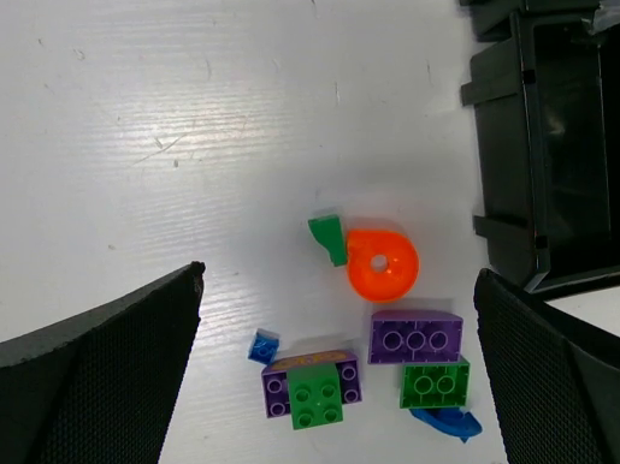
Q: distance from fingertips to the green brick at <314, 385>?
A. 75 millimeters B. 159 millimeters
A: B
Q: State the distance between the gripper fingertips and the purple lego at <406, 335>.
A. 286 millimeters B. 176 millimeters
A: B
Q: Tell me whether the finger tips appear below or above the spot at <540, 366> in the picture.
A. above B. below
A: A
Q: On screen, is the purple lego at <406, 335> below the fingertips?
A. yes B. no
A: A
